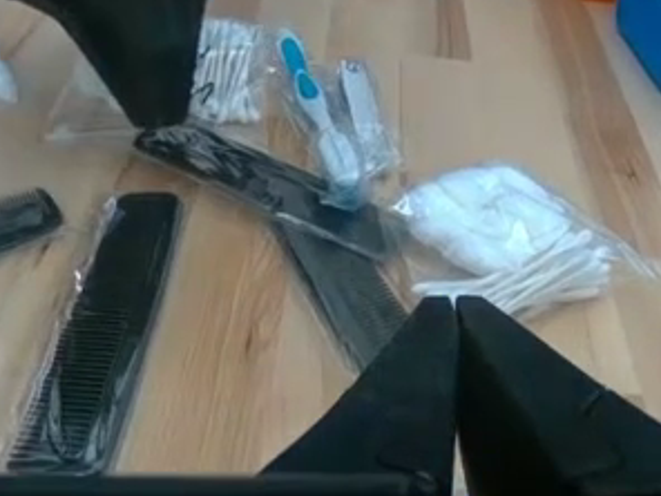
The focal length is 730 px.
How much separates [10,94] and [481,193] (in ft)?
0.74

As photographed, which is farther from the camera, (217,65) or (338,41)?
(338,41)

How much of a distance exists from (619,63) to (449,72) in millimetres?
119

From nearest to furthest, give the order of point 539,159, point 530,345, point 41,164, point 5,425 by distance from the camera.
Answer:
point 530,345 → point 5,425 → point 41,164 → point 539,159

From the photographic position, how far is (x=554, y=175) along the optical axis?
0.35 m

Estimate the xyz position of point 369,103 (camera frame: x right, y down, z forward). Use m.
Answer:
(0.020, -0.073, 0.363)

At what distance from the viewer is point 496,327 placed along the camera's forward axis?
91 millimetres

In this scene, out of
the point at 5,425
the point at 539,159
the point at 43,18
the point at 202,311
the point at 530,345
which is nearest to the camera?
the point at 530,345

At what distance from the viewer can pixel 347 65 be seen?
14.90 inches

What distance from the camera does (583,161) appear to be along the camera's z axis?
0.36 metres

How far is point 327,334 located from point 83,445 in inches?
3.45

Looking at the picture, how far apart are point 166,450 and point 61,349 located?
0.174ft

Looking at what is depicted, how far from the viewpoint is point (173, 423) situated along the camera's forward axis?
0.24 meters

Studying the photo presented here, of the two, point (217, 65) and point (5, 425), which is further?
point (217, 65)

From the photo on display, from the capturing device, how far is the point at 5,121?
0.34 metres

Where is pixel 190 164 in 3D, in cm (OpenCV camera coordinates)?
(-6.0, -3.7, 32.1)

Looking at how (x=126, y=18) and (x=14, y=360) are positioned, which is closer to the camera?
(x=14, y=360)

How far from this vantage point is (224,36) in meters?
0.39

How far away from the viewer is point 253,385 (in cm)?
25.1

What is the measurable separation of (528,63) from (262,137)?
0.18 metres

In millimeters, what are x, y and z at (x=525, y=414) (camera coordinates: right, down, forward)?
(19, 16, 68)

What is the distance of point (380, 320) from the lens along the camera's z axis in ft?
0.89

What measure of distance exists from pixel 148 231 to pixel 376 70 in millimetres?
172
